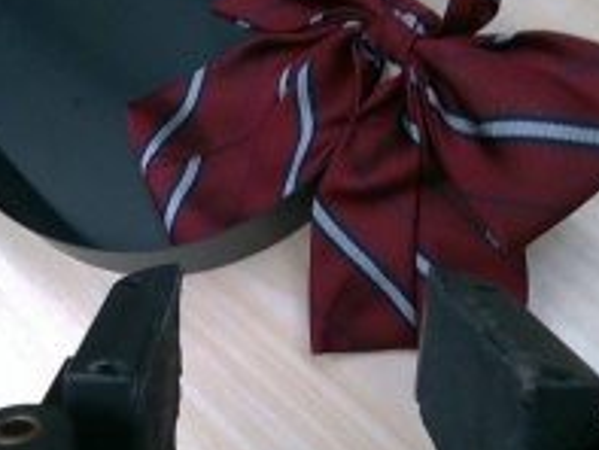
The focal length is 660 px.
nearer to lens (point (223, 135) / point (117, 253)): point (117, 253)
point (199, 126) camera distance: 21.9 cm
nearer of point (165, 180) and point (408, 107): point (408, 107)
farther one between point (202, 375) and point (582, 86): point (202, 375)
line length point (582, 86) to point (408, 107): 4.1 cm
